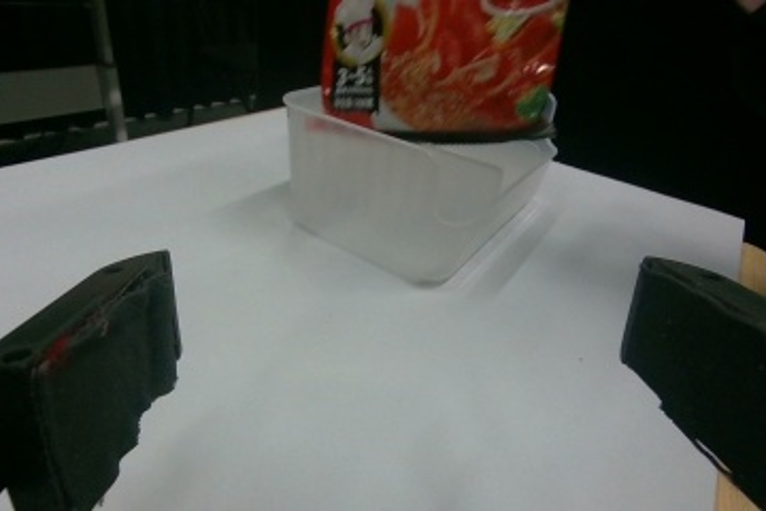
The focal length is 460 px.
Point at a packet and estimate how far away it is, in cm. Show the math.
Pixel: (437, 75)
Edges: (322, 71), (554, 71)
Span in the image = 554 − 322 = 232 px
Physical span ≈ 14.0 cm
Depth = focal length × physical span / span in the image = 460 × 14.0 / 232 = 27.8 cm
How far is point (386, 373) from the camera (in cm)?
23.3
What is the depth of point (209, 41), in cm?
230.0
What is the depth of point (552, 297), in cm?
30.5
